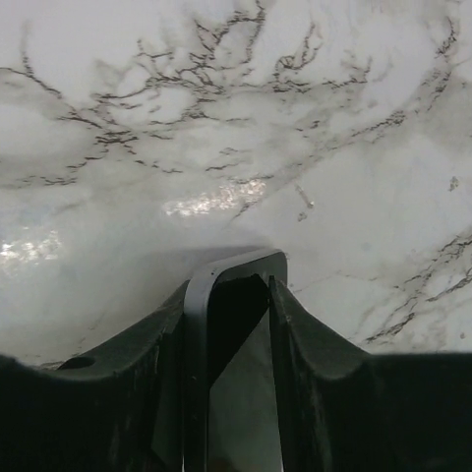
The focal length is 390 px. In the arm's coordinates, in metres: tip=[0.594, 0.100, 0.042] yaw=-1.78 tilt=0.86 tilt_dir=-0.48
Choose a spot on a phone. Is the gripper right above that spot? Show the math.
Phone: pixel (245, 393)
Spot straight below the gripper: (233, 289)
Error right in the picture ≈ 0.005 m
Error up in the picture ≈ -0.043 m
Picture right, in the arm's axes = (cos(yaw), sin(yaw)) = (cos(-1.78), sin(-1.78)) = (-0.208, -0.978)
Picture up, in the arm's axes = (-sin(yaw), cos(yaw)) = (0.978, -0.208)
Move = error right × picture right + error up × picture up = 0.005 × (-0.208, -0.978) + (-0.043) × (0.978, -0.208) = (-0.043, 0.004) m
New position = tip + move = (0.594, 0.100) + (-0.043, 0.004) = (0.551, 0.104) m
Distance to move = √((-0.043)² + 0.004²) = 0.043 m
Lined up (within 0.02 m)? 0.043 ≥ 0.02, so no
